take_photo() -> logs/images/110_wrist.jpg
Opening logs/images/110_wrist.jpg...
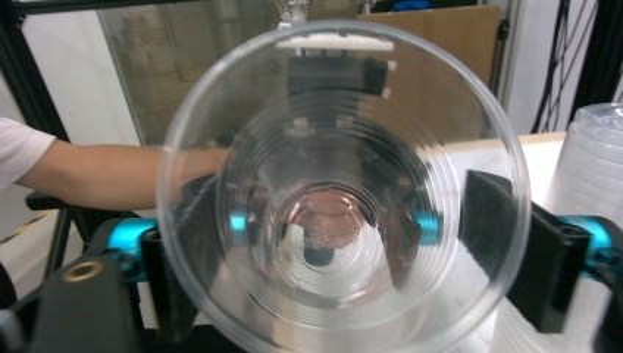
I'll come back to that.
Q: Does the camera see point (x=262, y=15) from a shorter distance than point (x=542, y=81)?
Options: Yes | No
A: No
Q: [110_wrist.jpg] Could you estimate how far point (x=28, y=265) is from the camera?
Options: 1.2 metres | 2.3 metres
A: 1.2 metres
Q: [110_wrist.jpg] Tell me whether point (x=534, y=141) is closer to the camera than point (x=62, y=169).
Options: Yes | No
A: No
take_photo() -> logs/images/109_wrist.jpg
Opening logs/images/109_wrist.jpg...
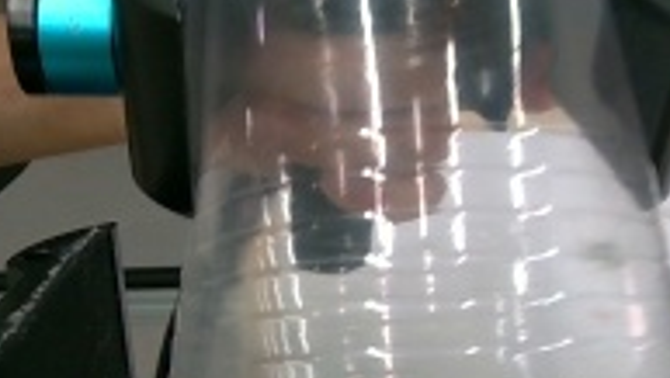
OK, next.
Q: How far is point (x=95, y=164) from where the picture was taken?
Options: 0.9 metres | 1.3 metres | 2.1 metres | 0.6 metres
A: 2.1 metres
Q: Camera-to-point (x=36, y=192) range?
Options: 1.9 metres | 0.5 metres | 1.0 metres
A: 1.9 metres
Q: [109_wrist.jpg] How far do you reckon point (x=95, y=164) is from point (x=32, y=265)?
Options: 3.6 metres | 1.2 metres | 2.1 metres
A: 2.1 metres
